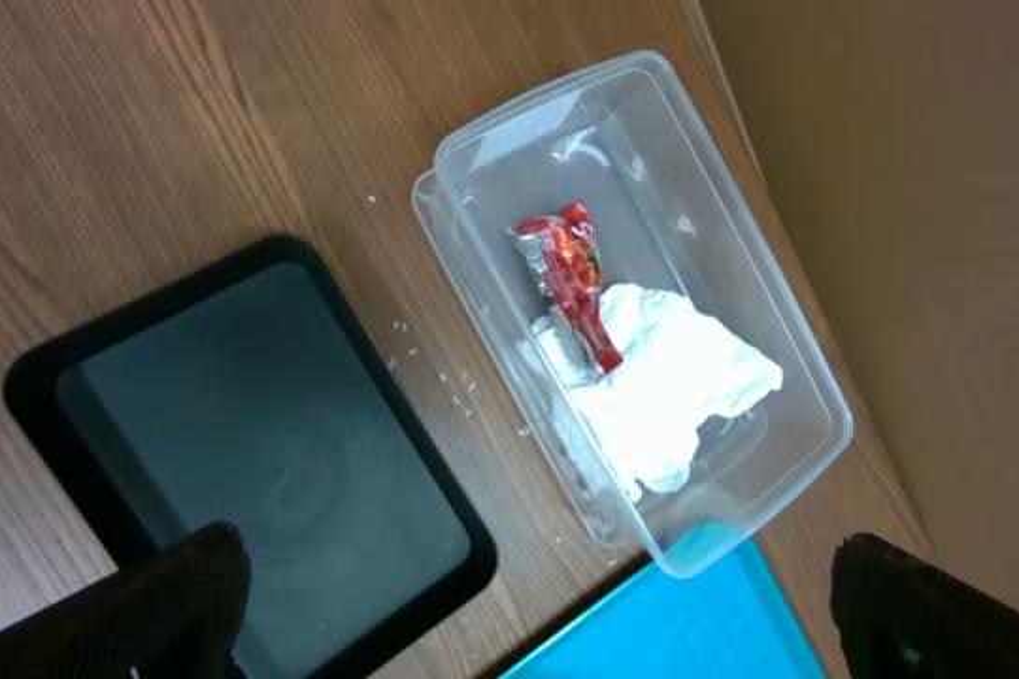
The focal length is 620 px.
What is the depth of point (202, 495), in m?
0.393
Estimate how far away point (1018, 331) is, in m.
0.434
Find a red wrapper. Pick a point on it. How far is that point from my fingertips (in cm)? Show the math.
Where the fingertips would meet: at (538, 558), depth ≈ 9.5 cm
Red wrapper: at (555, 236), depth ≈ 46.5 cm
Ahead = object depth − fingertip depth = 46.5 − 9.5 = 37.0 cm
Right of the fingertips ≈ 0.9 cm
Down from the fingertips ≈ -11.4 cm
Straight-line distance = √(ahead² + right² + down²) = √(37.0² + 0.9² + (-11.4)²) = 38.7 cm
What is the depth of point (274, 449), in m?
0.409
